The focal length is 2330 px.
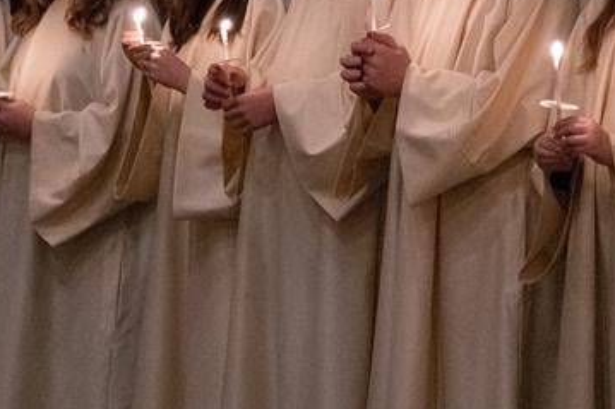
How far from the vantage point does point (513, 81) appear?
18.3ft

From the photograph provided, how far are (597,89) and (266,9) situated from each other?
111cm

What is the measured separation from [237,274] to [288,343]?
25 cm

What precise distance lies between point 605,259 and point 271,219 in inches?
38.7

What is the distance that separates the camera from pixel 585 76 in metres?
5.54

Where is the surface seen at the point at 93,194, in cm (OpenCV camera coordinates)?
(-60, -3, 650)

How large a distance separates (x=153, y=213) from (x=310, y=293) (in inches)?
30.5

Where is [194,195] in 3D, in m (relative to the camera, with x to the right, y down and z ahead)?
(-0.30, -0.02, 6.14)

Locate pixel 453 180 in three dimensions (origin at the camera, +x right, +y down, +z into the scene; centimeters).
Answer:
(35, -6, 553)

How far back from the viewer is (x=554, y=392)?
5.52 metres

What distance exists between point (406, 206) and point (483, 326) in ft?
1.14

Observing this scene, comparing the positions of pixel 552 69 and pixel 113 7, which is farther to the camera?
pixel 113 7

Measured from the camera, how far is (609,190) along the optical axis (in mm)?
5414

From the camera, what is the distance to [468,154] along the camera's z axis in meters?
5.49

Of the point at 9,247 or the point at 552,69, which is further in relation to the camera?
the point at 9,247

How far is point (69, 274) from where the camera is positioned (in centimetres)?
662

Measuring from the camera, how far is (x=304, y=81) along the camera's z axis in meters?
5.87

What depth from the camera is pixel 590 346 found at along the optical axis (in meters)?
5.37

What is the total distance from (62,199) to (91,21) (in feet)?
1.80

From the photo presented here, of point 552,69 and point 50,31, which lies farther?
point 50,31

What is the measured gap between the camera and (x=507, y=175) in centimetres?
561
